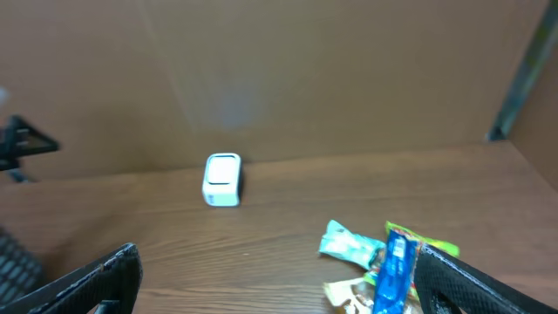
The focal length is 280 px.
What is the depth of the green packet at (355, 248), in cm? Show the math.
Real size ≈ 11.0 cm
Edges: (324, 235), (374, 257)
Size in pixels = sqrt((374 - 324)^2 + (257 - 235)^2) = 55 px
Distance from the camera = focal length * real size / size in pixels = 280 * 11.0 / 55 = 56.0 cm
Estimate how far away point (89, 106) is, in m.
0.760
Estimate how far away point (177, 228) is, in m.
0.724
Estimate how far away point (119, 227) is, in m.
0.754
